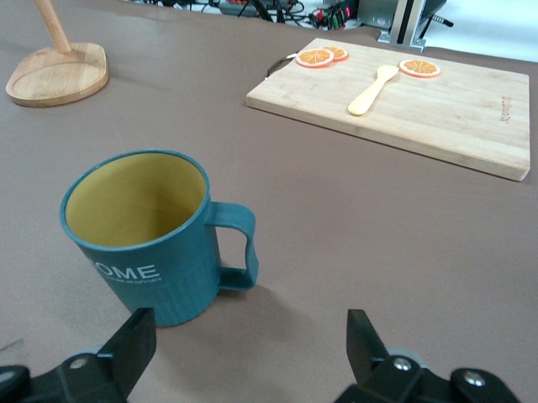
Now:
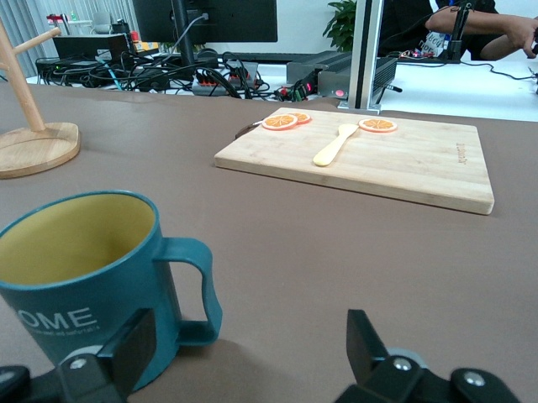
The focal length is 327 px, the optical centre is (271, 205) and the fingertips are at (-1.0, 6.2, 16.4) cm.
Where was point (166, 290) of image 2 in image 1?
[213, 247]
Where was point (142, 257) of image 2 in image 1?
[197, 224]
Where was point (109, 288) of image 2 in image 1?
[170, 250]
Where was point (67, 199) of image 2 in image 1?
[121, 156]
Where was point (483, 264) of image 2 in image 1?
[505, 233]
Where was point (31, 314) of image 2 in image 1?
[106, 266]
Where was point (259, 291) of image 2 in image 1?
[289, 243]
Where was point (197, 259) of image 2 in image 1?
[243, 226]
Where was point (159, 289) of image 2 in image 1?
[208, 247]
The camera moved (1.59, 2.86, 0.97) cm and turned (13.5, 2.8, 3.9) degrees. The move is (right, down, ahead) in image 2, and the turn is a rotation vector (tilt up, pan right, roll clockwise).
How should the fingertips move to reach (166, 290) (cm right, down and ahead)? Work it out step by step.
In image 1: (213, 247)
Lens distortion: small
Without the rotation = (213, 247) rotated by (-13.5, -2.8, -3.9) degrees = (198, 335)
Shift in y = 335 − 290 = 45 px
Pixels from centre = 335 − 205 = 130 px
Depth = (focal length × move down − pixels from centre × move ahead) ÷ shift = (327 × 2.86 − 130 × 0.97) ÷ 45 = (935.22 − 126.1) ÷ 45 = 809.12 ÷ 45 = 18.0 cm
Right of the camera = (x − centre x) × depth ÷ focal length = (166 − 271) × 18.0 ÷ 327 = -5.8 cm
Down from the camera = (y − centre y) × depth ÷ focal length = (290 − 205) × 18.0 ÷ 327 = 4.7 cm
Offset = (right, down, depth) − fingertips = (-5.8, 4.7, 18.0) − (-1.0, 6.2, 16.4) = (-4.8, -1.5, 1.6) cm
Is that point where the fingertips would close? no
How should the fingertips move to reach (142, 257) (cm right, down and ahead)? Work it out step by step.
In image 1: (197, 224)
Lens distortion: small
Without the rotation = (197, 224) rotated by (-13.5, -2.8, -3.9) degrees = (180, 311)
Shift in y = 311 − 257 = 54 px
Pixels from centre = 311 − 205 = 106 px
Depth = (focal length × move down − pixels from centre × move ahead) ÷ shift = (327 × 2.86 − 106 × 0.97) ÷ 54 = (935.22 − 102.82) ÷ 54 = 832.4 ÷ 54 = 15.4 cm
Right of the camera = (x − centre x) × depth ÷ focal length = (142 − 271) × 15.4 ÷ 327 = -6.1 cm
Down from the camera = (y − centre y) × depth ÷ focal length = (257 − 205) × 15.4 ÷ 327 = 2.4 cm
Offset = (right, down, depth) − fingertips = (-6.1, 2.4, 15.4) − (-1.0, 6.2, 16.4) = (-5.1, -3.8, -1.0) cm
Is that point where the fingertips would close? no
